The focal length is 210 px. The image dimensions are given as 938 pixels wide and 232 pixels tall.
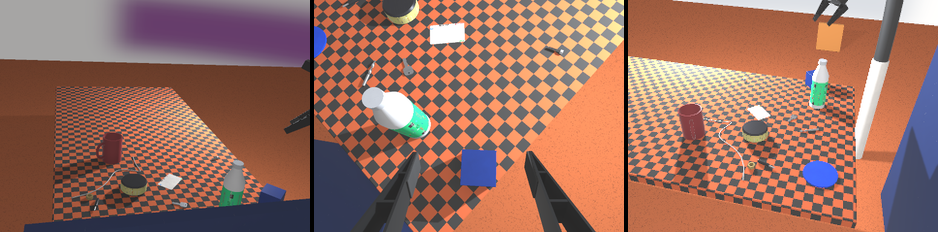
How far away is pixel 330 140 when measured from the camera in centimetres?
119.0

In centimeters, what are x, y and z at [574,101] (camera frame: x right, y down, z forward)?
(57.1, -8.1, 113.1)

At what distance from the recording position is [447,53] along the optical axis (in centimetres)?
50.3

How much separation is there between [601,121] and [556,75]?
2.644 ft

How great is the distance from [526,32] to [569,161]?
797 mm

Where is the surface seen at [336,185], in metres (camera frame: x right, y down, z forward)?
(-0.535, 0.281, 0.858)

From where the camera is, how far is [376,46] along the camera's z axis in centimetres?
52.4

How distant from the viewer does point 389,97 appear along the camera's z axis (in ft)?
1.003

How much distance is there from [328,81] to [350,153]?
0.627ft

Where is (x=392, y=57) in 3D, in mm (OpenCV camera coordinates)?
(-186, -146, 513)

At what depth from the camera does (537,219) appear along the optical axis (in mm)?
1009

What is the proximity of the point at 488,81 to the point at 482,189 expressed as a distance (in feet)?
0.766

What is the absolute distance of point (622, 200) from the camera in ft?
3.275

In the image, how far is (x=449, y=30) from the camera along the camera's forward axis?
51.7cm

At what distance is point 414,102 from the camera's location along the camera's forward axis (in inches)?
18.87

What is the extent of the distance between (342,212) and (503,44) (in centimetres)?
78.8

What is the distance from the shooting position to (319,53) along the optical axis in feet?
1.740
